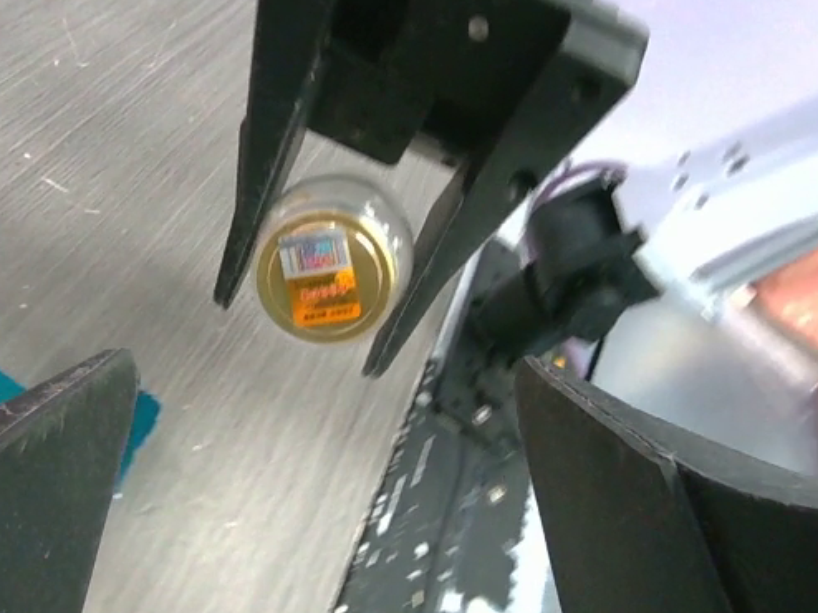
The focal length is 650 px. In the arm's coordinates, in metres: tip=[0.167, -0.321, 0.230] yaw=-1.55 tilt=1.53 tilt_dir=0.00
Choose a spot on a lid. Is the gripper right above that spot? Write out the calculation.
Lid: at (327, 274)
Spot straight below the gripper: (117, 571)
Gap right in the picture: about 0.002 m
Gap up in the picture: about 0.029 m
Picture right, in the arm's axes = (cos(yaw), sin(yaw)) = (cos(-1.55), sin(-1.55)) = (0.021, -1.000)
Picture up, in the arm's axes = (-sin(yaw), cos(yaw)) = (1.000, 0.021)
Move = gap right * picture right + gap up * picture up = 0.002 * (0.021, -1.000) + 0.029 * (1.000, 0.021) = (0.029, -0.001) m
New position = tip + move = (0.167, -0.321) + (0.029, -0.001) = (0.196, -0.322) m
Distance to move = sqrt(0.029^2 + (-0.001)^2) = 0.029 m
Lined up (within 0.02 m)? 0.029 >= 0.02, so no
